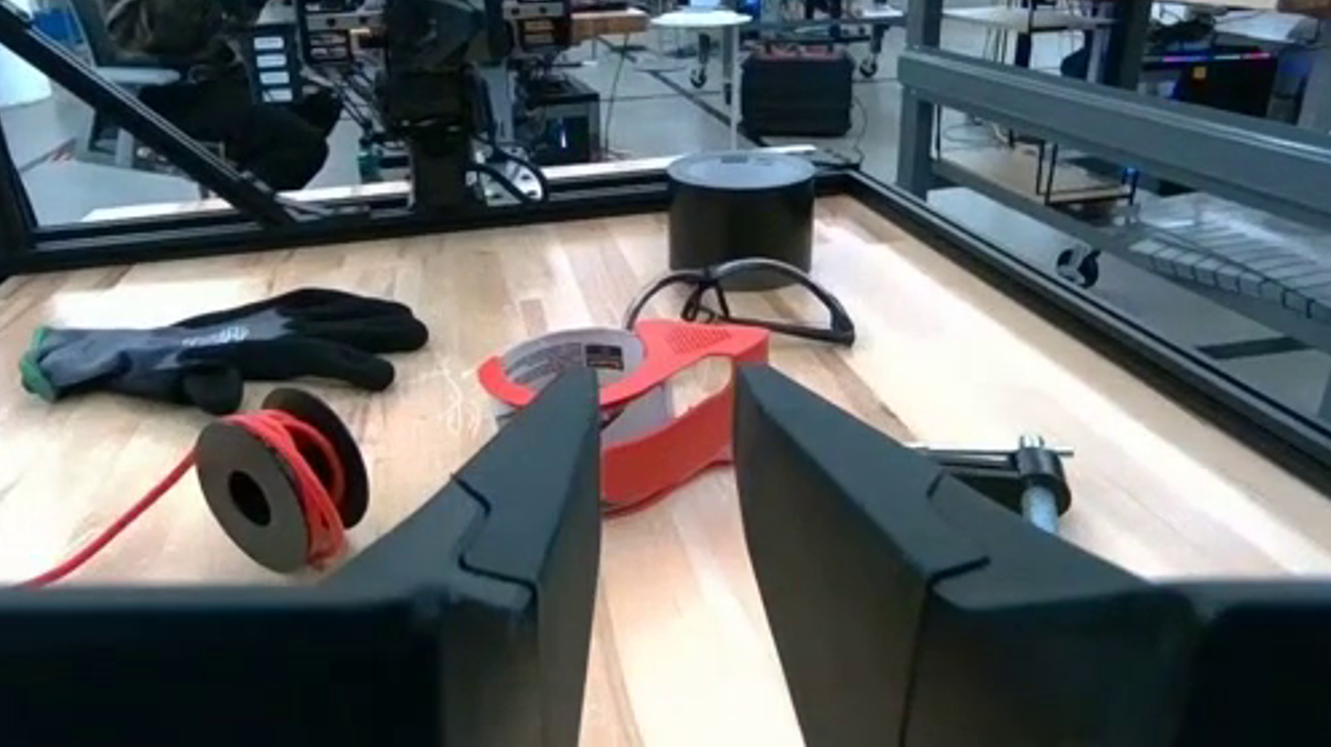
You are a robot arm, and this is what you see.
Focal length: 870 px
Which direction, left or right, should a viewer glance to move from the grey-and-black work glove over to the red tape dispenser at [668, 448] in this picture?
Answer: right
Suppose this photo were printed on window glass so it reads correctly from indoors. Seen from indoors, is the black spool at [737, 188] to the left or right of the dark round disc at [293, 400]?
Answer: right
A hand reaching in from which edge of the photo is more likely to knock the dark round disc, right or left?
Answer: left
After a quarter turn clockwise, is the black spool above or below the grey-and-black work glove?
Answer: below
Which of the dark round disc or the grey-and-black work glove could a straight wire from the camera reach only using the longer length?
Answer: the grey-and-black work glove
